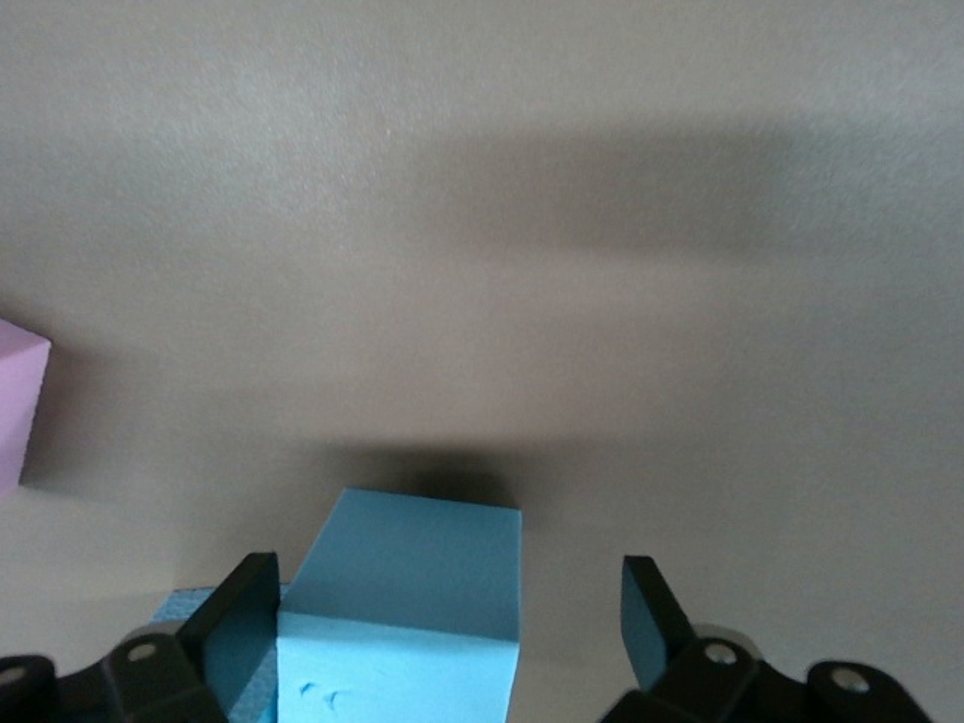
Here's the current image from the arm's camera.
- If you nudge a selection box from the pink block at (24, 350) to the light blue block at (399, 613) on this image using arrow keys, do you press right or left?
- right
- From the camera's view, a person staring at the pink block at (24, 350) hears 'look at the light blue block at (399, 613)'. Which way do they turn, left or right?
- right
